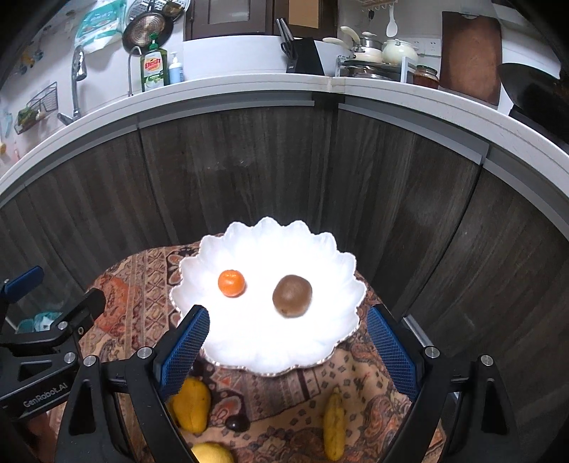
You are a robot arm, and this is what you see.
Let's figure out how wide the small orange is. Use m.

0.044

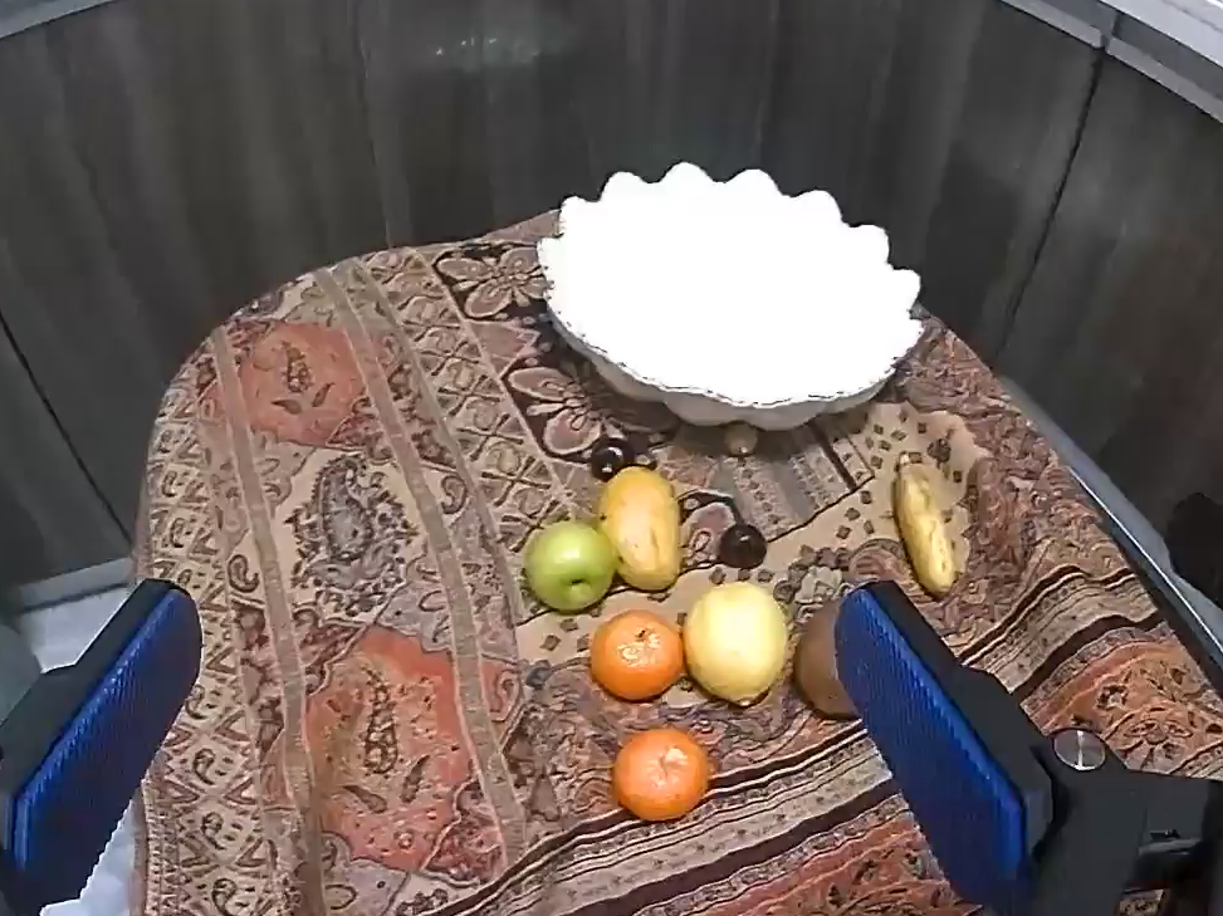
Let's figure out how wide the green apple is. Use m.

0.048

